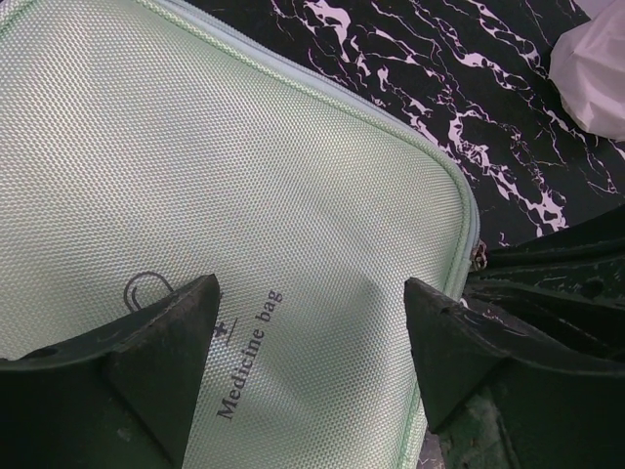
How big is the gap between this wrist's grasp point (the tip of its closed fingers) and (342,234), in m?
0.033

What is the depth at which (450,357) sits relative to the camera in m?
0.099

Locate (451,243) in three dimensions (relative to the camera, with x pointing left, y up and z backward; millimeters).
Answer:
(-69, -3, -191)

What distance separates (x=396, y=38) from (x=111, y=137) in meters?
0.269

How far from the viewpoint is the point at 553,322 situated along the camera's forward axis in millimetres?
184

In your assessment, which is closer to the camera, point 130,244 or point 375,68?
point 130,244

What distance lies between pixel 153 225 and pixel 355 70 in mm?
227

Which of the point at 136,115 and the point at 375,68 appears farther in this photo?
the point at 375,68

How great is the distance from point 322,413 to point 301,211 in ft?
0.273

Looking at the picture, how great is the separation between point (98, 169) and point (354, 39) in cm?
24.7

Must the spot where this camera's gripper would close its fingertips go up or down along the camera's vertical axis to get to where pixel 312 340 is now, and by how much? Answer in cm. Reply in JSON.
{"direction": "down", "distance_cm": 2.3}

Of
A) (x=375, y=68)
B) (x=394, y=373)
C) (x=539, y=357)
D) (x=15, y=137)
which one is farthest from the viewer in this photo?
(x=375, y=68)

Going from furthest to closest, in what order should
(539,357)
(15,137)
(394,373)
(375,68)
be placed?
1. (375,68)
2. (394,373)
3. (15,137)
4. (539,357)

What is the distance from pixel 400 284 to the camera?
174 mm

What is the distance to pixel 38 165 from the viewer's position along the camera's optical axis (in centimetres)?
13.2

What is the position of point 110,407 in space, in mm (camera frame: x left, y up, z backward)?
(39, -32, -72)

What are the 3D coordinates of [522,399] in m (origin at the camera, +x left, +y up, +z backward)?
(-0.036, -0.028, -0.065)

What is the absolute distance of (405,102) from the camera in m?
0.315

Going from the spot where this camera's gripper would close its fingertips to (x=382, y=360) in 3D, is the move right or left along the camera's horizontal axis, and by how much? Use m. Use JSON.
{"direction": "right", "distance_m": 0.031}

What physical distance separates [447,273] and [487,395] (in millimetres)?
114

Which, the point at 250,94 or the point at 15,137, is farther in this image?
the point at 250,94

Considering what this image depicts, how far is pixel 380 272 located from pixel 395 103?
191mm

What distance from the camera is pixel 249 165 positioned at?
161 millimetres

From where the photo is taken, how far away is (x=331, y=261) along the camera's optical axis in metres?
0.166

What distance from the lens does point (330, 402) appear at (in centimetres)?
15.3

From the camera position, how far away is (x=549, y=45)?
0.390 metres

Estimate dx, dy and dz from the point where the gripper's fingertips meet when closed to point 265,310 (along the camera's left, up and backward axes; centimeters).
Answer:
(1.8, -1.0, -0.4)
